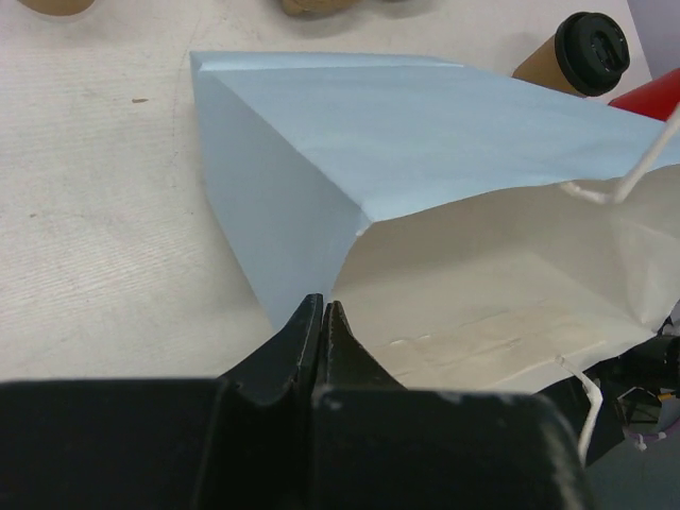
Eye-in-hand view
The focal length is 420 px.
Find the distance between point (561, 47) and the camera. 41.6 cm
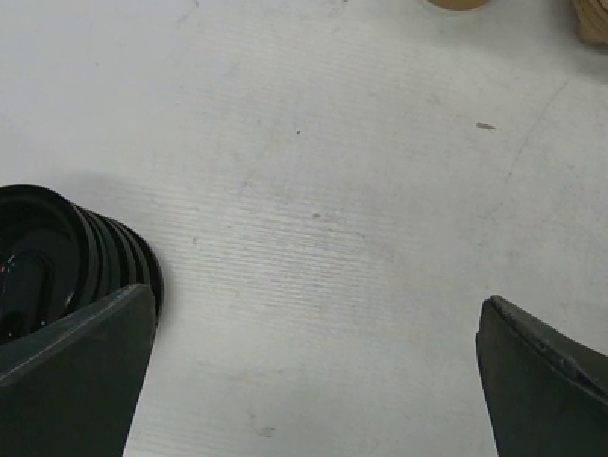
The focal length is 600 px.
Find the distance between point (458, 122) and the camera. 37.9 cm
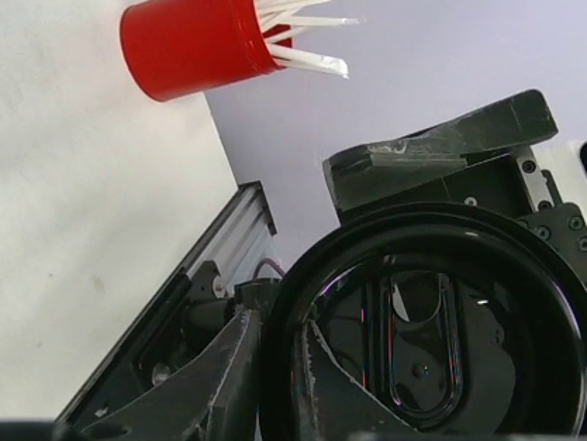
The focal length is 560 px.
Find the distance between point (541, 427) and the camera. 14.5 cm
